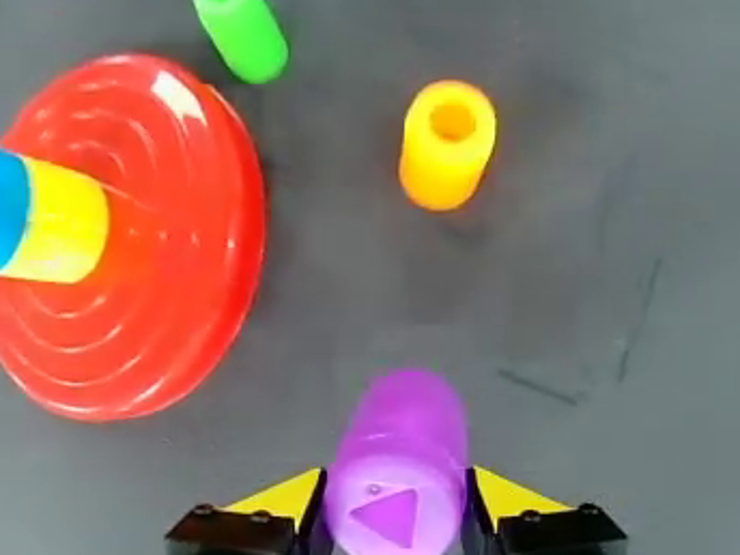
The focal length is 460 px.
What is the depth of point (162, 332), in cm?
15.7
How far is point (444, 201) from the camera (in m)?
0.169
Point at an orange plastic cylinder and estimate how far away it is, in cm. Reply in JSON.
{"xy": [450, 119], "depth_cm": 13.2}
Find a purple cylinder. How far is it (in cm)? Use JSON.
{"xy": [399, 487], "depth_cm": 7.8}
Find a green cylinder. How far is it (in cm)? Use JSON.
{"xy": [239, 24], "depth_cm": 13.6}
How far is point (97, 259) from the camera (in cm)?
15.5
